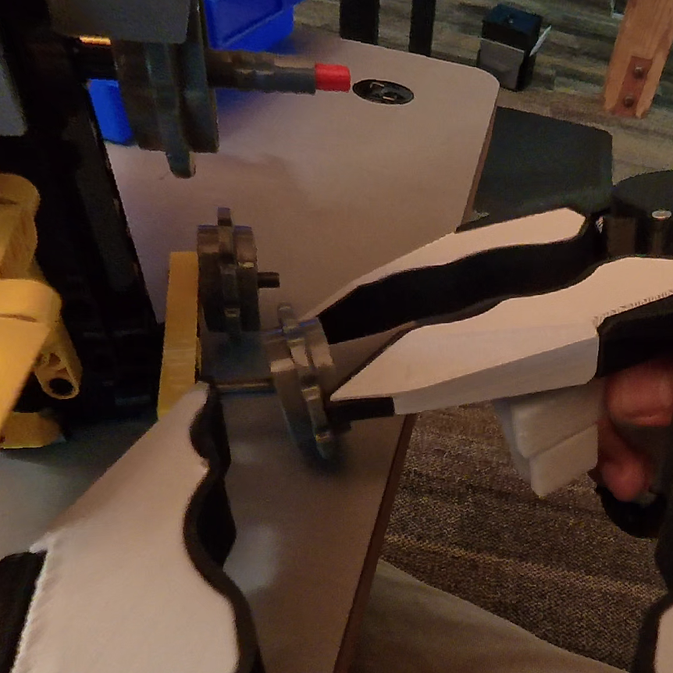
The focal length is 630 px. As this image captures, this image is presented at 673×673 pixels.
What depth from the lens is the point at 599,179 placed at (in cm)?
202.8

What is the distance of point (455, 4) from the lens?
3.468 metres

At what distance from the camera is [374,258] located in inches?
10.29

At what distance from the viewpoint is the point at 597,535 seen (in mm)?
974

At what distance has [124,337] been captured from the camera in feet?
0.564

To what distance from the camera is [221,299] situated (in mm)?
192

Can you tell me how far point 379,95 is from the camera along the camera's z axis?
39.4cm

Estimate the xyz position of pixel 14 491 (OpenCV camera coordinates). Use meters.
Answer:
(-0.078, 0.041, 0.170)

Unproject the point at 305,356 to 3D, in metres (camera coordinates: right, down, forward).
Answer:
(-0.006, 0.006, 0.152)

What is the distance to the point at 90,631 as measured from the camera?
0.078 m

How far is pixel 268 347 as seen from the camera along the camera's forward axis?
156 mm
